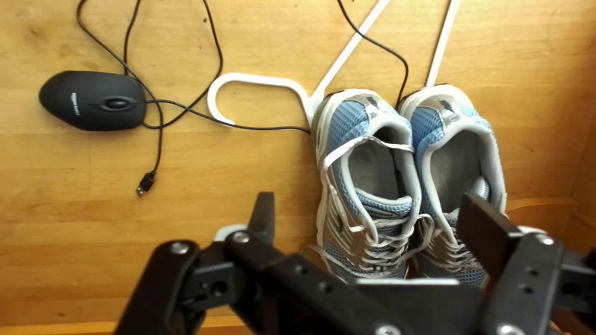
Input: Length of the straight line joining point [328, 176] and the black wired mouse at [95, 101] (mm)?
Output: 242
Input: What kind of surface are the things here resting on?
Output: A light brown wooden surface
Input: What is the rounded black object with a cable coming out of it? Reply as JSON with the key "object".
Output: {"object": "computer mouse"}
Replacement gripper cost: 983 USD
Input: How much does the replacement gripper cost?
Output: 983 USD
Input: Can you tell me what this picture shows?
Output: A black gripper is above a wooden surface holding a pair of blue, white and grey lace-up sneakers, a black wired computer mouse, some dark cables and a white plastic hanger.
